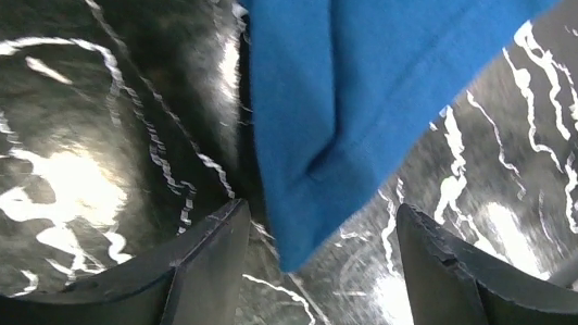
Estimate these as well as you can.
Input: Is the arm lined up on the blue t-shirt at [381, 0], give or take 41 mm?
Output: No.
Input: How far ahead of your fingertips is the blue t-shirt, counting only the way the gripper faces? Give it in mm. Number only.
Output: 56
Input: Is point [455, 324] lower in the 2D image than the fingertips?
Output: Yes.
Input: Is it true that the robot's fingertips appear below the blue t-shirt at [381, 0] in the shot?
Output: Yes.
